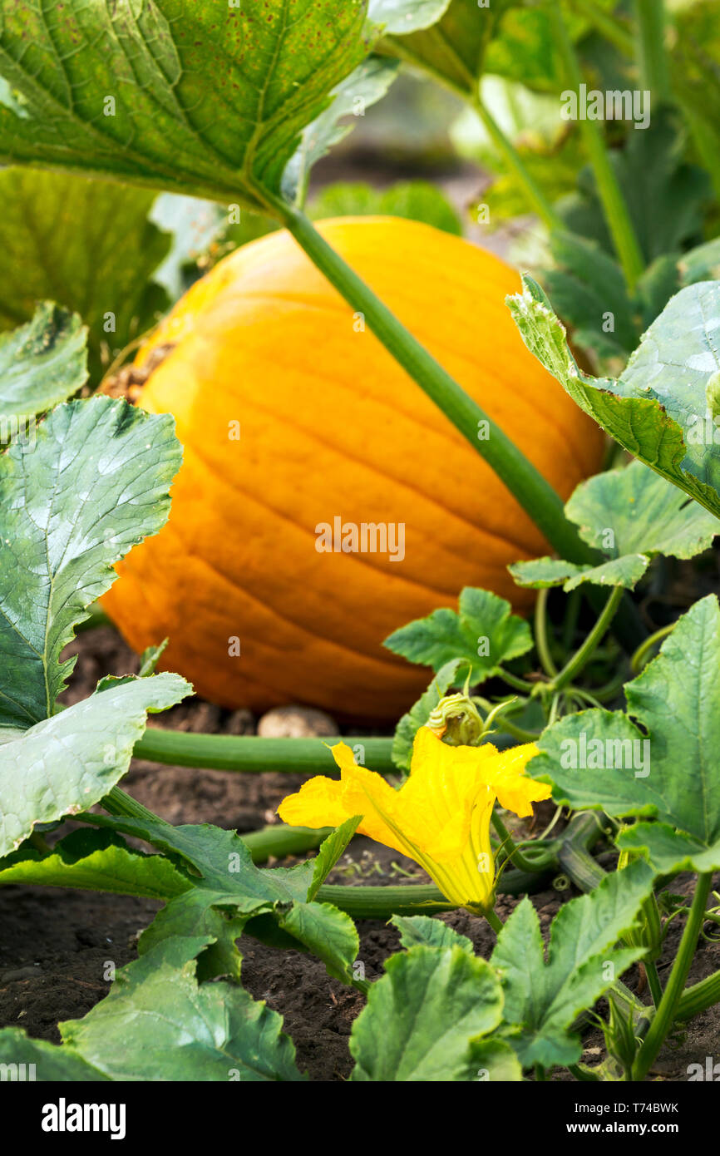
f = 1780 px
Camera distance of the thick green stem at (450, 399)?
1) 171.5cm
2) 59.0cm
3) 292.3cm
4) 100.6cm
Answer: 4
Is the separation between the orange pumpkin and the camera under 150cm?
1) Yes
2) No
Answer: 1
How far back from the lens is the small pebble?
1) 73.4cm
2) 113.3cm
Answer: 2
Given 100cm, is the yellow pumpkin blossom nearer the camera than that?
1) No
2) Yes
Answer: 2
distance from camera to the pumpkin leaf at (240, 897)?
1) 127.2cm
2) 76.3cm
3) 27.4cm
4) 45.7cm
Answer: 2
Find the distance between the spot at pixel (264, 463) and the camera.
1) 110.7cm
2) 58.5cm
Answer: 1
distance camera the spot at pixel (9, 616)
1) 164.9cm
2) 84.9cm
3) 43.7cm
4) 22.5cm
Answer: 2
